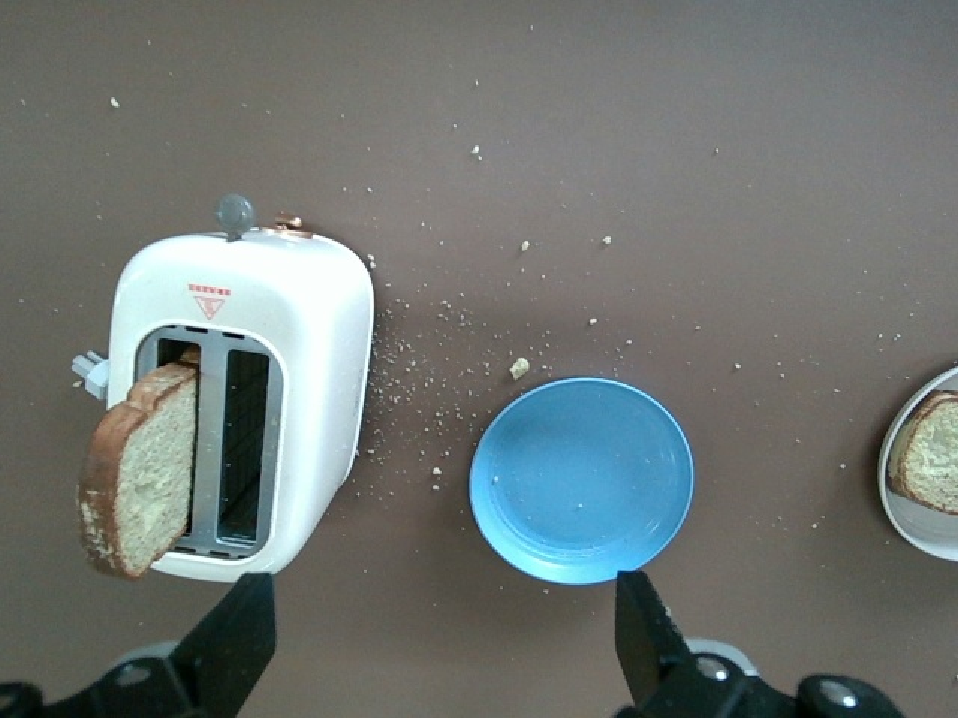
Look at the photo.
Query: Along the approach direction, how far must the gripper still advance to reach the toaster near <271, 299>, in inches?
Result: 6.8 inches
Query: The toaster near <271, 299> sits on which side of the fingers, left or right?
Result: left
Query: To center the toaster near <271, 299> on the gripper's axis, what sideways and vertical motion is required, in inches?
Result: left 4.4 inches, up 3.3 inches
